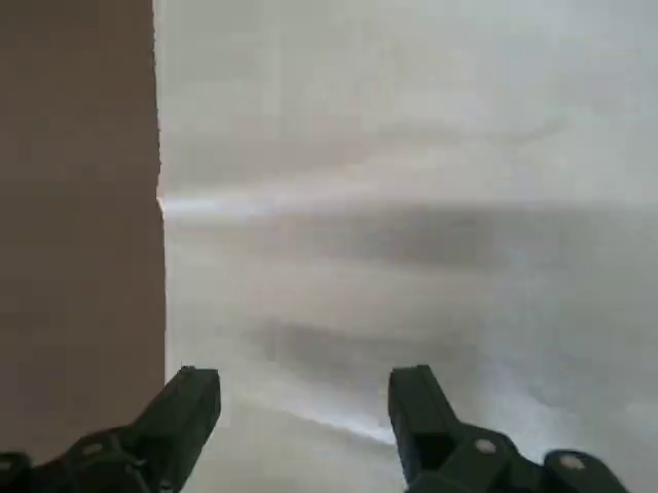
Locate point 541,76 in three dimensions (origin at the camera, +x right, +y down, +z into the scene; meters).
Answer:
(0.093, -0.078, 0.176)

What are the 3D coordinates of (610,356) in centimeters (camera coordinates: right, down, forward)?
(13.2, 5.1, 18.8)

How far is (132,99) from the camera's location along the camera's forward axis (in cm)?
24.5

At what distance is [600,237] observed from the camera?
18.0 centimetres

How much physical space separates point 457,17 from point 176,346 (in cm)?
25.4

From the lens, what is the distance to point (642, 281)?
17.8 cm

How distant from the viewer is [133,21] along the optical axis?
23.4 centimetres

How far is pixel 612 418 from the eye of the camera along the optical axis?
192 millimetres

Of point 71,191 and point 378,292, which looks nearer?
point 378,292

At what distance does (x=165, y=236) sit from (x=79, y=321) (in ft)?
0.350

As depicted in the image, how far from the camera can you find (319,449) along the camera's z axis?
0.249 m

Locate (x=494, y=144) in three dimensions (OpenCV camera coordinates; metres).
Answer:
(0.076, -0.050, 0.187)

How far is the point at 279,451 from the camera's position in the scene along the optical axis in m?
0.259

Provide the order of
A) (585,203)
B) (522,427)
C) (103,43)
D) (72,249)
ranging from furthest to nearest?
(72,249), (103,43), (522,427), (585,203)

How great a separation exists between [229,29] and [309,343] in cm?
18.3

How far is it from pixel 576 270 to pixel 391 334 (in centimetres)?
9.6

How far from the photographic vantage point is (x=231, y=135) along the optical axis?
22.8 cm

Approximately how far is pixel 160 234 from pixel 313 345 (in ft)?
0.398

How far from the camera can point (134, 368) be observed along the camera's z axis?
28.4 cm

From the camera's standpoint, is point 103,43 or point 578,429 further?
point 103,43

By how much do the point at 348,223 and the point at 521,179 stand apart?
88 mm

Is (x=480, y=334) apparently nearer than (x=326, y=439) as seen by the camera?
Yes

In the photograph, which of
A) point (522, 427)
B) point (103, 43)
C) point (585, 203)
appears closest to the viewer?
point (585, 203)
